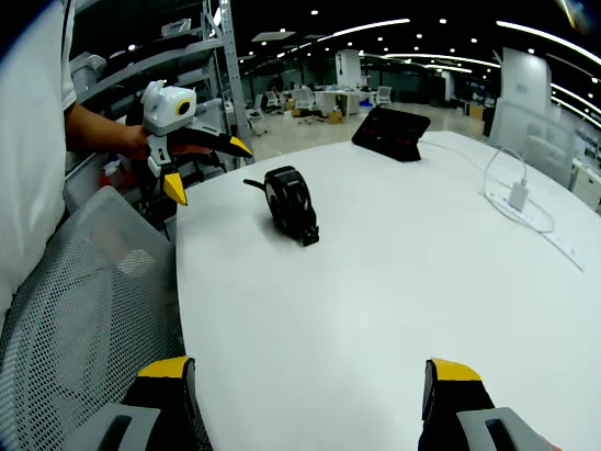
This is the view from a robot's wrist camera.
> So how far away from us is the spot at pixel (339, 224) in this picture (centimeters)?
~33 cm
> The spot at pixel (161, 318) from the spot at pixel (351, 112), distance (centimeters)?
~480 cm
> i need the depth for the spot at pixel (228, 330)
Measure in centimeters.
~21 cm
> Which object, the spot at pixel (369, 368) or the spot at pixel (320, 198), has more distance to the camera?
The spot at pixel (320, 198)
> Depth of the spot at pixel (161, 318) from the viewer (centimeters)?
~24 cm
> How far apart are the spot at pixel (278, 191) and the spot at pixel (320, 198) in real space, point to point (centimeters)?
~11 cm
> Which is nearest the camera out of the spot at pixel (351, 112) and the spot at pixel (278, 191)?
The spot at pixel (278, 191)
